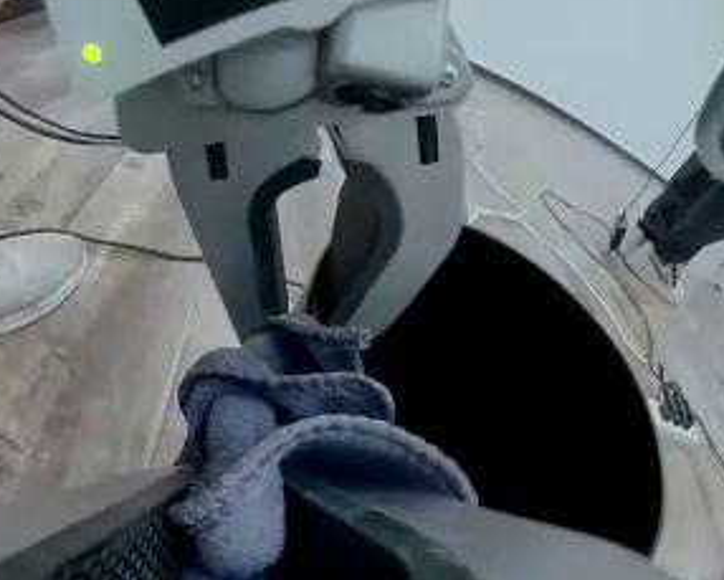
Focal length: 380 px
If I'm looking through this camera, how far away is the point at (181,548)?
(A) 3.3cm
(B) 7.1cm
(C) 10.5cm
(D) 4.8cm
B
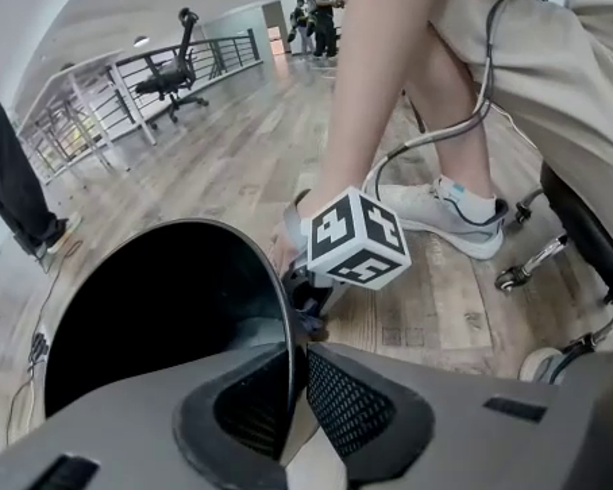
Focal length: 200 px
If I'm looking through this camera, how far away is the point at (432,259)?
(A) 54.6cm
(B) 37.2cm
B
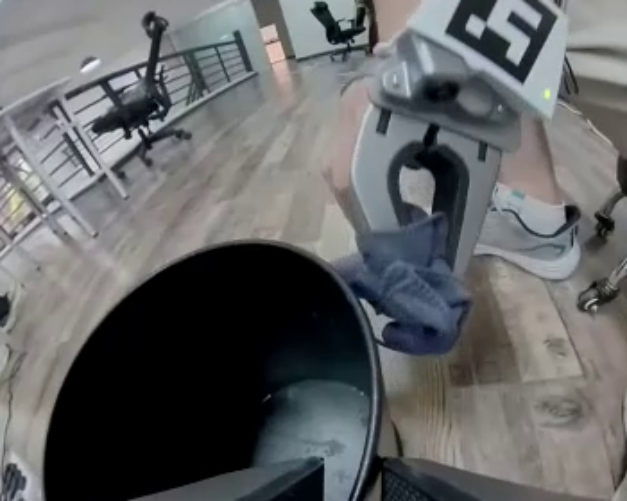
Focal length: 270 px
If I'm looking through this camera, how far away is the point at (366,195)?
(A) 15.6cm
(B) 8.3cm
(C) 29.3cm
A
